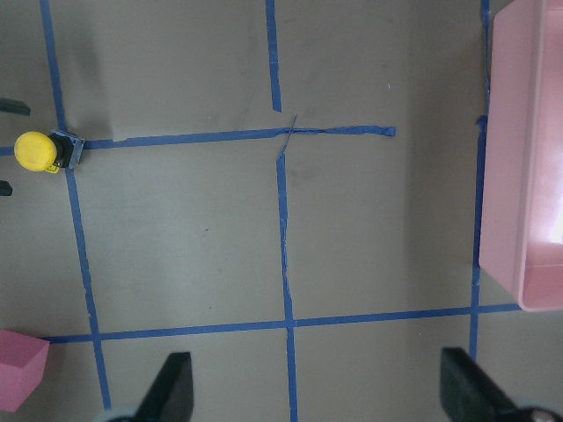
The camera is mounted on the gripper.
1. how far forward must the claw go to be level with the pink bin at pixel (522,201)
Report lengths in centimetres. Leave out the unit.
24.3
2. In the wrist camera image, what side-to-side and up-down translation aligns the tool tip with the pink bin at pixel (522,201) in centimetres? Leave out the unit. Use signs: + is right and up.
(21.8, 4.3)
